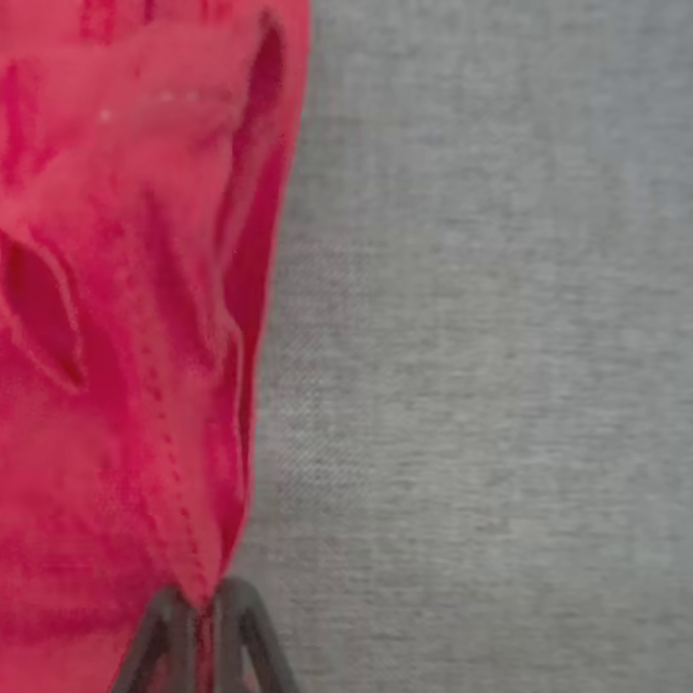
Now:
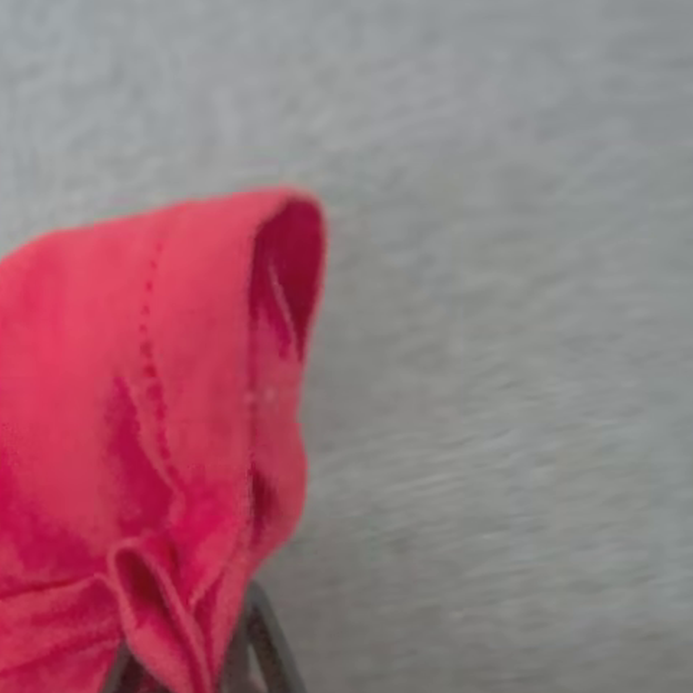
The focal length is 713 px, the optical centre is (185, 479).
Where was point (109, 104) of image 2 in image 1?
[523, 32]
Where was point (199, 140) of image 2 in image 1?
[634, 128]
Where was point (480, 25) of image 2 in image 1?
out of view
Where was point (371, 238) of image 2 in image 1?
out of view
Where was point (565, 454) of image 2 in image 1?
out of view
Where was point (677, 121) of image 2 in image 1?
out of view
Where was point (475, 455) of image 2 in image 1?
out of view
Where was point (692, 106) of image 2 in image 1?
out of view
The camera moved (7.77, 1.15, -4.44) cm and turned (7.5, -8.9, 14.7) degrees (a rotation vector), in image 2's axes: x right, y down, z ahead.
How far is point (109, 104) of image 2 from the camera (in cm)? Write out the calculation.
Match in image 1: (523, 32)
Lens distortion: too large to triangulate
Depth ≈ 17.0 cm
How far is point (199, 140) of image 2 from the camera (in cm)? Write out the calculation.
Match in image 1: (634, 128)
Lens distortion: too large to triangulate
Depth ≈ 16.3 cm
